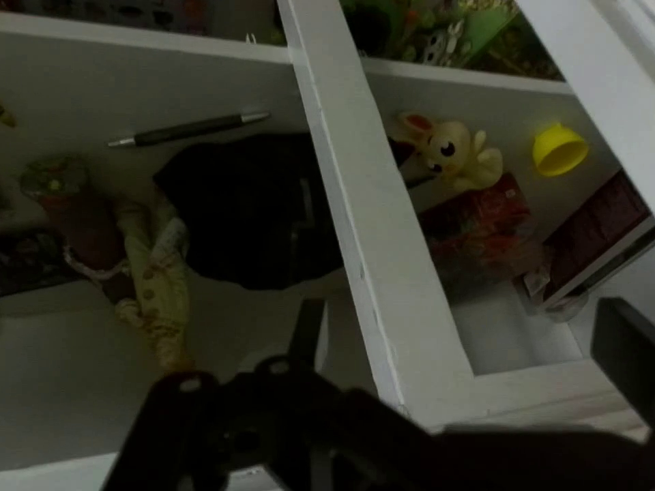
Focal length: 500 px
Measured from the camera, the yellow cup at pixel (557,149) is 20.8 inches away.
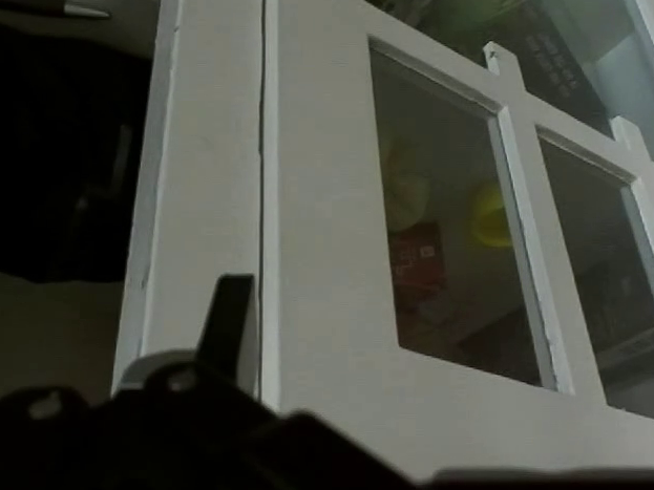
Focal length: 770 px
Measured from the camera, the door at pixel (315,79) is 13.9 inches away.
